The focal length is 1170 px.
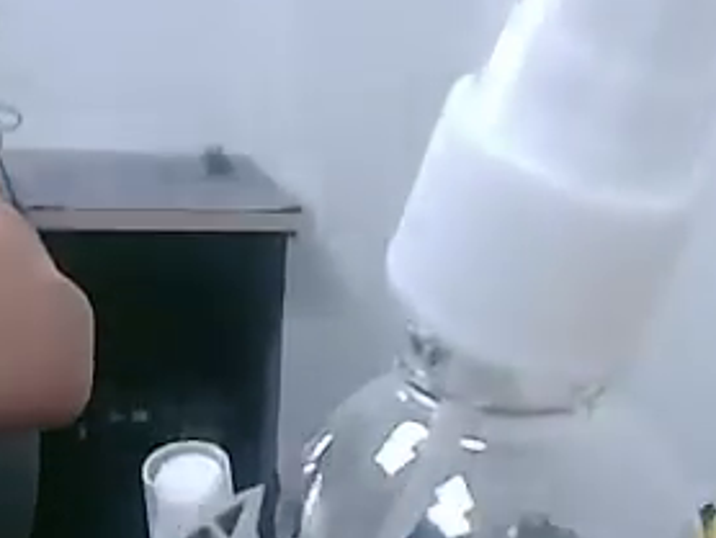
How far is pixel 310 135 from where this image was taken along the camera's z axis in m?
1.786

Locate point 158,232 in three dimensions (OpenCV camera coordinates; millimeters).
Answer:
(-273, -49, 1618)

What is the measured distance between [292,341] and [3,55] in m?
0.684

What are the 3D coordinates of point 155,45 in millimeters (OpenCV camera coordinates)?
(-322, -358, 1899)

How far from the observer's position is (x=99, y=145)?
195.4cm

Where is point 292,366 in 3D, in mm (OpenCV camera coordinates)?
(-104, 155, 1853)

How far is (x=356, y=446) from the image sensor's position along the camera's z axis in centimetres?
10.9

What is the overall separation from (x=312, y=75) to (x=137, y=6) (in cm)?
33.3

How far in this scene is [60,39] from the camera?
1.947 meters

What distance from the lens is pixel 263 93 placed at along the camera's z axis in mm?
1884

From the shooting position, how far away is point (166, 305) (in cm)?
163.6

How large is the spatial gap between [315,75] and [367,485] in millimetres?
1685

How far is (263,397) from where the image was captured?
5.566 feet

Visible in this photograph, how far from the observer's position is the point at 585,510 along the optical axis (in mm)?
102

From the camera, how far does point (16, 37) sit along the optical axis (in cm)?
197.1
